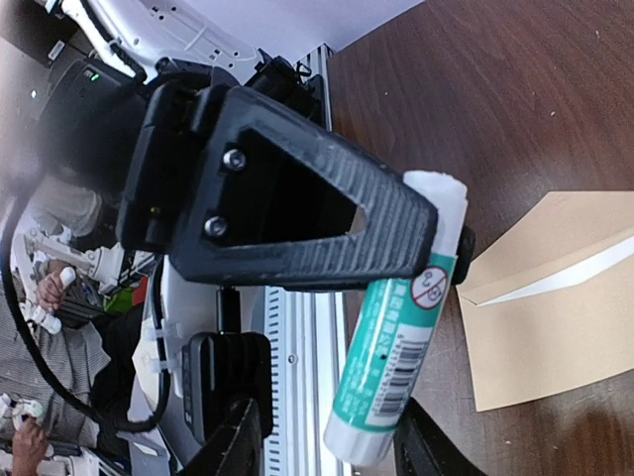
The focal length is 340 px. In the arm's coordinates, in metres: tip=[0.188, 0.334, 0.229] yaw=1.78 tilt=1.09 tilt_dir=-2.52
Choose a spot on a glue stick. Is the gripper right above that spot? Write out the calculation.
Glue stick: pixel (401, 309)
Where the gripper would land: (482, 401)
Error right in the image ≈ 0.036 m, ignoring height (the point only appears left of the landing spot because of the viewpoint)
Error up in the image ≈ 0.022 m
Image right, in the arm's axes = (cos(yaw), sin(yaw)) = (cos(1.78), sin(1.78)) = (-0.208, 0.978)
Image up, in the arm's axes = (-sin(yaw), cos(yaw)) = (-0.978, -0.208)
Move = error right · image right + error up · image up = 0.036 · (-0.208, 0.978) + 0.022 · (-0.978, -0.208) = (-0.029, 0.031) m
New position = tip + move = (0.188, 0.334) + (-0.029, 0.031) = (0.159, 0.365) m
Distance to move = √((-0.029)² + 0.031²) = 0.042 m
Lined up (within 0.02 m)? 0.042 ≥ 0.02, so no
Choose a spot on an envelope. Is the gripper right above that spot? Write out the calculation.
Envelope: pixel (547, 297)
Where the gripper would land: (482, 401)
Error right in the image ≈ 0.072 m
Error up in the image ≈ 0.075 m
Image right, in the arm's axes = (cos(yaw), sin(yaw)) = (cos(1.78), sin(1.78)) = (-0.208, 0.978)
Image up, in the arm's axes = (-sin(yaw), cos(yaw)) = (-0.978, -0.208)
Move = error right · image right + error up · image up = 0.072 · (-0.208, 0.978) + 0.075 · (-0.978, -0.208) = (-0.088, 0.055) m
New position = tip + move = (0.188, 0.334) + (-0.088, 0.055) = (0.100, 0.389) m
Distance to move = √((-0.088)² + 0.055²) = 0.104 m
Lined up (within 0.02 m)? 0.104 ≥ 0.02, so no
